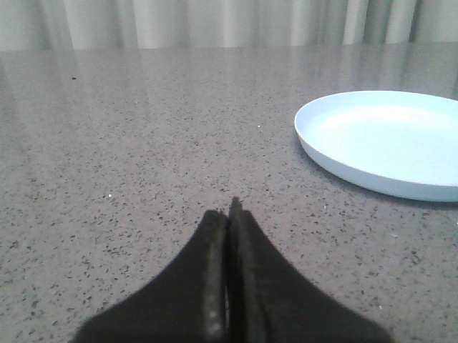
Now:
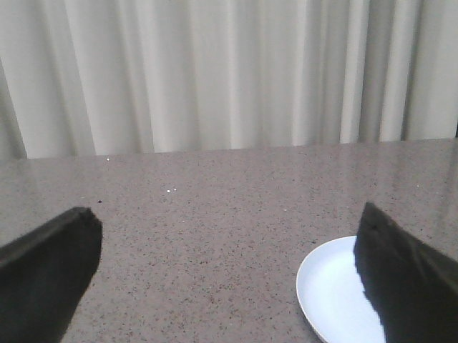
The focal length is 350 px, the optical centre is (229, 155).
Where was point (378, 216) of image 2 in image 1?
on the gripper
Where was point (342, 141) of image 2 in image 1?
[345, 42]
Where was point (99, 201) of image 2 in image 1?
[73, 78]
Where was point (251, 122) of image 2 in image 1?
[246, 16]
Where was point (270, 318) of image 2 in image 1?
[263, 155]
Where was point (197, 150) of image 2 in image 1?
[186, 48]
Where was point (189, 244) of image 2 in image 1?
[172, 107]
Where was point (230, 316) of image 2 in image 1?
[216, 154]
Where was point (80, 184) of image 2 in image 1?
[53, 67]
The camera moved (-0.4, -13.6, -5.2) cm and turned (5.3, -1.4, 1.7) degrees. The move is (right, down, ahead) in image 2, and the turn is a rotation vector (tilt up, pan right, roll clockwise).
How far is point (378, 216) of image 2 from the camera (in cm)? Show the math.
Match in image 1: it moves with the camera, so can't triangulate
Depth by eye ≈ 9.1 cm
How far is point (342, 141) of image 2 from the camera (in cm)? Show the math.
Match in image 1: (345, 42)
Lens distortion: small
Corrected for the turn = (345, 42) rotated by (-5.3, 1.4, -1.7) degrees = (349, 73)
Disparity in y = 73 - 141 = -68 px
Pixels from centre = 73 - 155 = -82 px
Depth = (focal length · move down - pixels from centre · move ahead) / disparity = (350 · (-13.6) - (-82) · (-5.2)) / (-68) = (-4760 - 426.4) / (-68) = -5186.4 / (-68) = 76.3 cm
